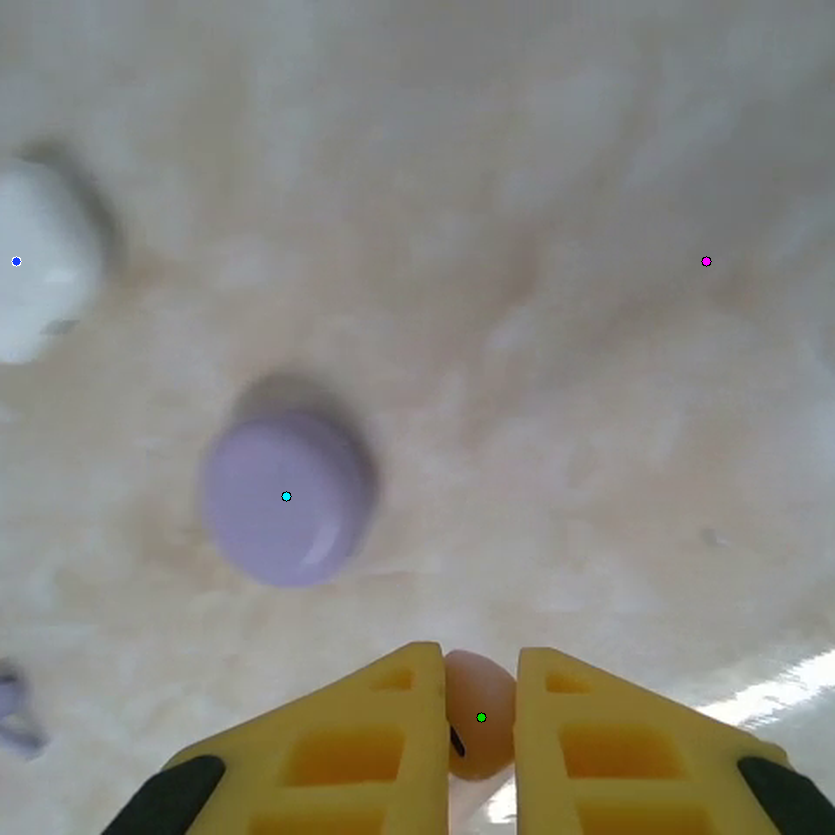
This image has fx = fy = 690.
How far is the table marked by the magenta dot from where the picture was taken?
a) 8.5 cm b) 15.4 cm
b) 15.4 cm
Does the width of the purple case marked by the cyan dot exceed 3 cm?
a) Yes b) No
a) Yes
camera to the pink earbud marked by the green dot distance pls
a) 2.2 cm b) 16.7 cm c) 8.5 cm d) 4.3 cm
c) 8.5 cm
